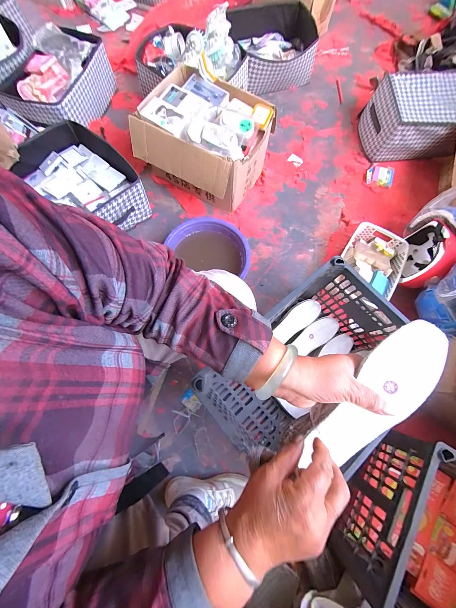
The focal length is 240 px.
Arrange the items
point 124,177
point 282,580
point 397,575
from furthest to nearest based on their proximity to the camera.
point 124,177 → point 282,580 → point 397,575

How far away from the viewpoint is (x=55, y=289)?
0.550ft

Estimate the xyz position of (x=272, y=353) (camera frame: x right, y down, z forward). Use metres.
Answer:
(0.050, 0.055, 0.267)

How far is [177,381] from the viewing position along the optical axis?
0.774 metres

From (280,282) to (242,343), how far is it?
658 millimetres

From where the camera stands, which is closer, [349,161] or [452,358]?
[452,358]

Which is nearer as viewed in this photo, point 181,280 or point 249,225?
point 181,280

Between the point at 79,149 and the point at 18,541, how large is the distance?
119.3cm

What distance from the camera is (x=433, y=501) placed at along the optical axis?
64.0 centimetres

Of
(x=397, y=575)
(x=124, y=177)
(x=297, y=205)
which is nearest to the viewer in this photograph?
(x=397, y=575)

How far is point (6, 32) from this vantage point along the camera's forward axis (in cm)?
107.3

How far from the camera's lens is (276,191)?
1.016 metres

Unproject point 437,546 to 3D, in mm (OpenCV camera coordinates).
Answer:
(536, 617, 624)

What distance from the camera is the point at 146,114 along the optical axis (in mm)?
734

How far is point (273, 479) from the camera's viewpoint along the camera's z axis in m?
0.236

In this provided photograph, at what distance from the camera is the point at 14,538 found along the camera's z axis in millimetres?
142

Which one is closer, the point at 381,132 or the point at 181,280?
the point at 181,280

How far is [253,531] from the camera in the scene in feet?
0.712

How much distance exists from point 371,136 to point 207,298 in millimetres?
1232

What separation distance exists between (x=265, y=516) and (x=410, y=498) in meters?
0.506

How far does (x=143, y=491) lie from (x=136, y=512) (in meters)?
0.038

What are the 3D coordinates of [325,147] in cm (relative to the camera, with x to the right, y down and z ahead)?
(45.2, -72.9, 107.9)

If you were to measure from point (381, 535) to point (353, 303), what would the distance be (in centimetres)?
52.2
